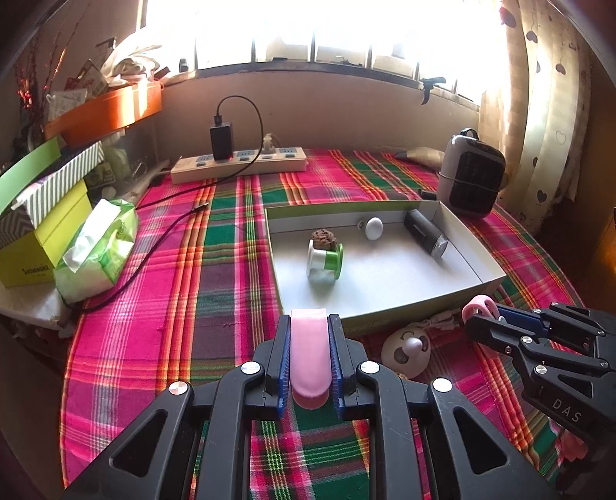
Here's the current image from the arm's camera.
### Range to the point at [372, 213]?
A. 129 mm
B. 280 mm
B.

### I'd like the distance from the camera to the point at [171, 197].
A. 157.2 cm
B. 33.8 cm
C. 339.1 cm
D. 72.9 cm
B.

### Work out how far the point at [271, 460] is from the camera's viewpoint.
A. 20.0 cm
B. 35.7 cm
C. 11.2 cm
C.

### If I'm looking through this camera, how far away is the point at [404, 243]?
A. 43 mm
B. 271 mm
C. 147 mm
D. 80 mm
B.

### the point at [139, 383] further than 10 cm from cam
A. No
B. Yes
B.

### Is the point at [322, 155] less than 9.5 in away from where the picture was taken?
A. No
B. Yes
A.

